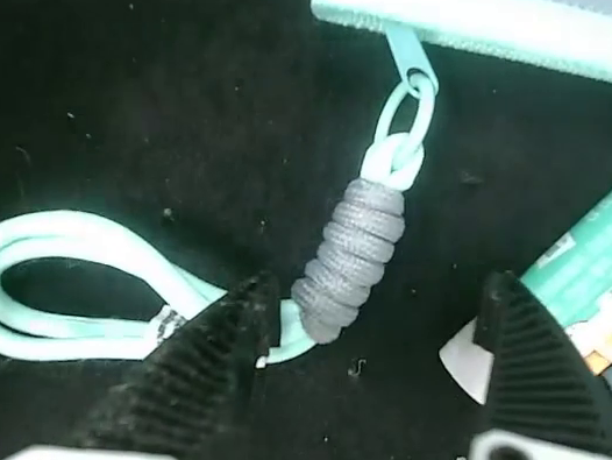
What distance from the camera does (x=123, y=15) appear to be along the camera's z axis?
0.418 feet

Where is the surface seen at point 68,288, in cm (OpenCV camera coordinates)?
(-6.5, 1.6, 14.9)

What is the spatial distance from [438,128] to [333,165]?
0.028 metres

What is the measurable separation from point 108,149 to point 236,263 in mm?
44

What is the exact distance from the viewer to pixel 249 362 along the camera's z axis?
0.112 metres

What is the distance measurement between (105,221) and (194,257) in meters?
0.026

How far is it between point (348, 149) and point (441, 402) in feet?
0.267

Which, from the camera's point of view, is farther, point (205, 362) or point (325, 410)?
point (325, 410)

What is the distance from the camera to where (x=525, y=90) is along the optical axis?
0.128 m

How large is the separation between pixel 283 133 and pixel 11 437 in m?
0.125

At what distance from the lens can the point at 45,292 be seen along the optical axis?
0.490 ft

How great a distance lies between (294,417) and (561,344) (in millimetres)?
88

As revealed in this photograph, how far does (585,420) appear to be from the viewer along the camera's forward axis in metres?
0.081

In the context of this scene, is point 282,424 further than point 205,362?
Yes

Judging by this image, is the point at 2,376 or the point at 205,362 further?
the point at 2,376

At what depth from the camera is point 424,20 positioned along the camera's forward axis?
100mm

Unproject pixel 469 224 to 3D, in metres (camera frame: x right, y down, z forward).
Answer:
(0.044, -0.002, 0.140)

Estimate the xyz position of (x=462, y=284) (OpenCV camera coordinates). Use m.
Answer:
(0.044, 0.015, 0.146)

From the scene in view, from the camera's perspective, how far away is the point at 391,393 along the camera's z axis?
6.13 inches

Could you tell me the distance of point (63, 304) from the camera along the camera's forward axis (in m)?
0.150

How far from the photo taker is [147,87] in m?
0.132
